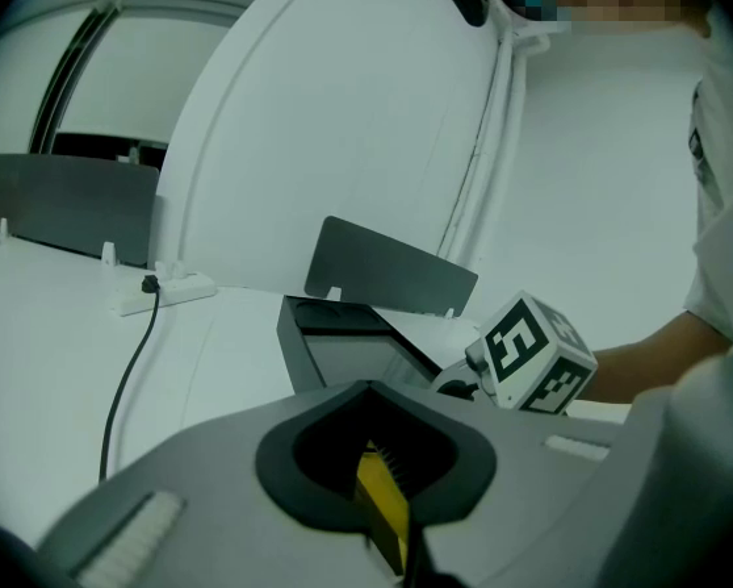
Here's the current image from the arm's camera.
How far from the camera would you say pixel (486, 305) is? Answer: 97.2 centimeters
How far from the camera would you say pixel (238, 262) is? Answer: 53.7 centimeters
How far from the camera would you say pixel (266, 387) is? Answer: 24.6 centimeters
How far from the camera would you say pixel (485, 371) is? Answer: 16.4 centimeters
